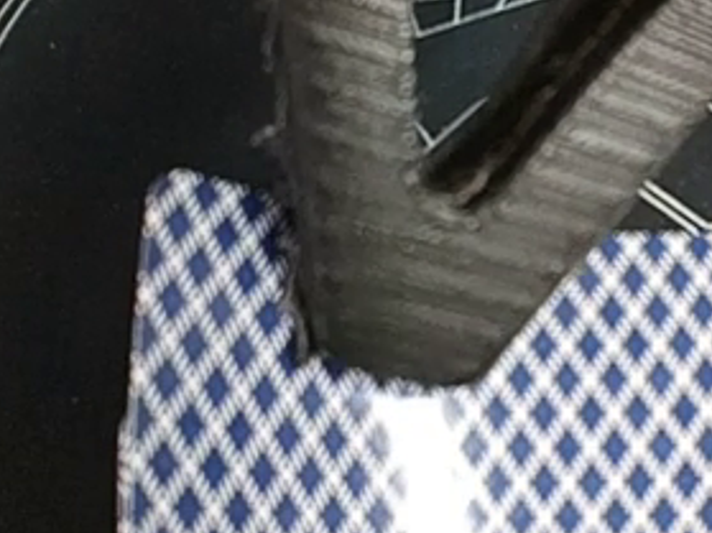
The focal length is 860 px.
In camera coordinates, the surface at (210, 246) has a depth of 71 millimeters.
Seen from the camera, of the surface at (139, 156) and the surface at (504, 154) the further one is the surface at (139, 156).
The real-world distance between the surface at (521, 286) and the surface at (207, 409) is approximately 27 millimeters.
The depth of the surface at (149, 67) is 226 millimeters.
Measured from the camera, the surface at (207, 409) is 68 millimeters away.
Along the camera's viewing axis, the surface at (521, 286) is 68 millimeters out.
